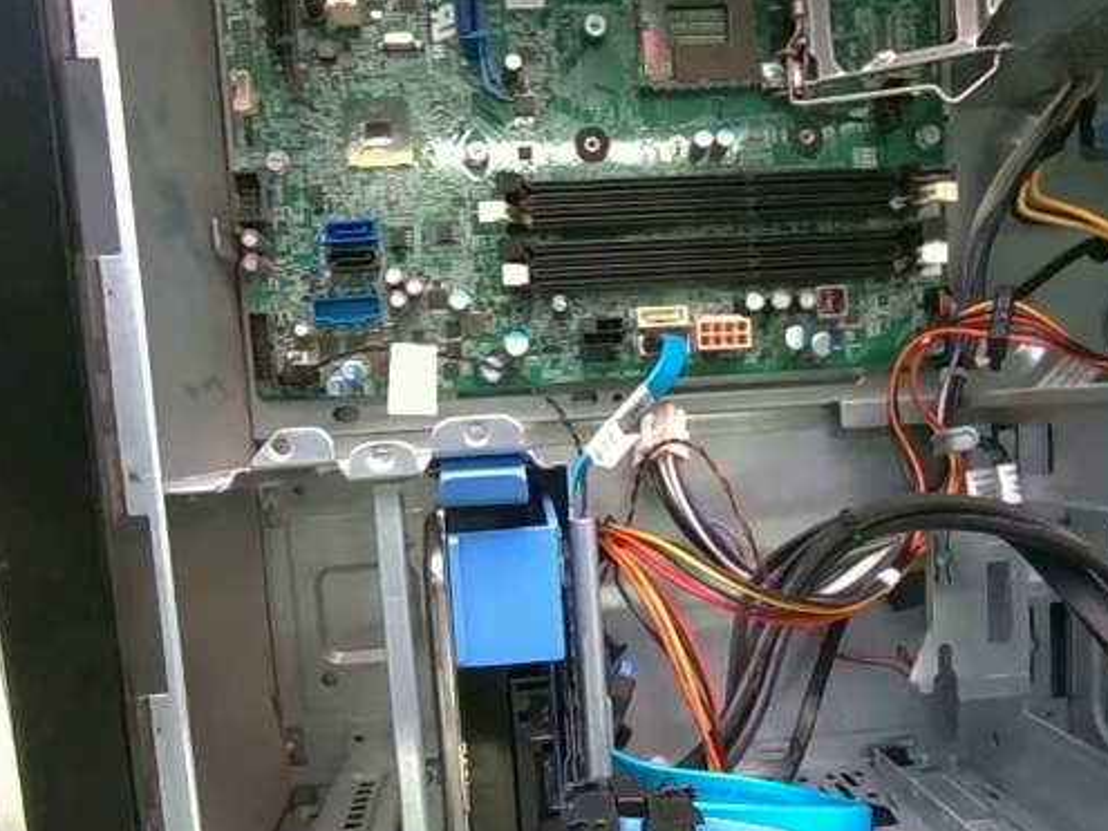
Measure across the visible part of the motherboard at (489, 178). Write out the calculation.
True size ≈ 23.9 cm
Edge pixels: (233, 178), (941, 178)
Apparent size = 941 − 233 = 708 px
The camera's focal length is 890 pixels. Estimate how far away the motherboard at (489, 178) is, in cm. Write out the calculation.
Distance from the camera = focal length × true size ÷ apparent size = 890 × 23.9 ÷ 708 = 30.0 cm
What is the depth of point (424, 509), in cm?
18.2
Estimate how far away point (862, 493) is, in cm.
33.6
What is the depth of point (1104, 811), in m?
0.26
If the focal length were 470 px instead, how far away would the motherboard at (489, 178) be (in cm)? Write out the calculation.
Distance from the camera = focal length × true size ÷ apparent size = 470 × 23.9 ÷ 708 = 15.9 cm
